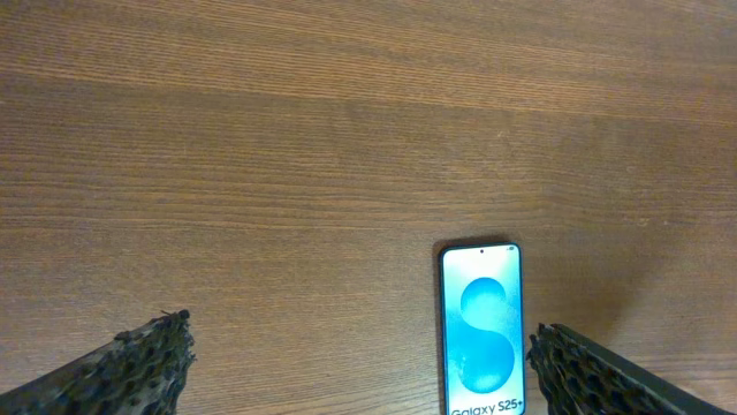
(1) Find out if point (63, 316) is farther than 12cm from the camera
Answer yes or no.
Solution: Yes.
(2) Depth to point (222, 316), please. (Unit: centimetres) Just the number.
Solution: 28.4
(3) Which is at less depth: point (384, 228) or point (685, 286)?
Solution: point (384, 228)
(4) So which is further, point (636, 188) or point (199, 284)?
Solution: point (636, 188)
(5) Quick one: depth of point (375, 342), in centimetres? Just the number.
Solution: 31.2
